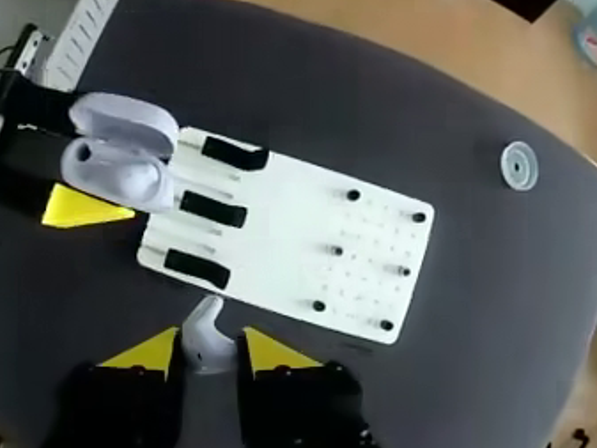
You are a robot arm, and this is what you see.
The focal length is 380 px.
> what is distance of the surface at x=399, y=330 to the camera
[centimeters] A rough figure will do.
40 cm
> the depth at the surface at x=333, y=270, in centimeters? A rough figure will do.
39 cm
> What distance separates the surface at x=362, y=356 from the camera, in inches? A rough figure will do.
16 in
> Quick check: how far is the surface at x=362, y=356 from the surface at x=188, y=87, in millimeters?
360 mm
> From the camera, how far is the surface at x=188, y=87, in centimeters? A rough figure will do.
39 cm
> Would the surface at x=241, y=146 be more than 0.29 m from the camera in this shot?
yes
